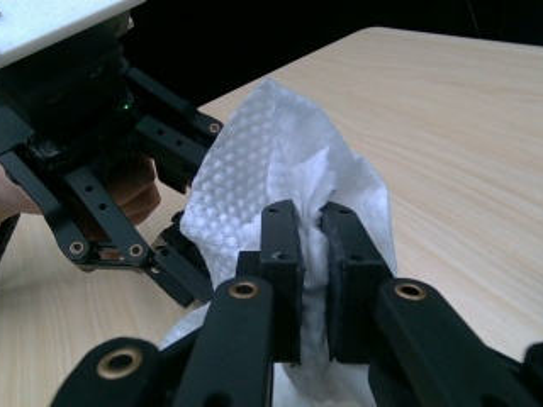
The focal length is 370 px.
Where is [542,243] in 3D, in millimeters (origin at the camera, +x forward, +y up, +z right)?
(223, -24, 164)

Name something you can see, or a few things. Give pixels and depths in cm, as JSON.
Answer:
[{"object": "white embossed wipe", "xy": [263, 187], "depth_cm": 12.8}]

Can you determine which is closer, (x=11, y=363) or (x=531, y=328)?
(x=531, y=328)

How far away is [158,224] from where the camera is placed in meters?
0.34

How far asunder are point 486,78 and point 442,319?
41.2 centimetres

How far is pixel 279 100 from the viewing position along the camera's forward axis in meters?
0.12

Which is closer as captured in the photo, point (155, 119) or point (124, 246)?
point (124, 246)

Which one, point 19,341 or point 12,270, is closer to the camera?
point 19,341

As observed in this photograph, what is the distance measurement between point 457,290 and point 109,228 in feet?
0.62

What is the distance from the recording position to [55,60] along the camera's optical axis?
0.14m

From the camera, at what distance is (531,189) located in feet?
0.84

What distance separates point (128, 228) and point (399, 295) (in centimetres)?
11.6

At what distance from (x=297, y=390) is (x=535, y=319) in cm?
16.3

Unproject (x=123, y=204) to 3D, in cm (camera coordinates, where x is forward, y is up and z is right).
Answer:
(20.0, 0.0, -8.1)

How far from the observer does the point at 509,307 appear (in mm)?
198

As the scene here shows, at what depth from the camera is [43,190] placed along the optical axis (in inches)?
5.89

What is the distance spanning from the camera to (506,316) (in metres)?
0.20

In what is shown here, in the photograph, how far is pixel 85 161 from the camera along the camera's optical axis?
163mm
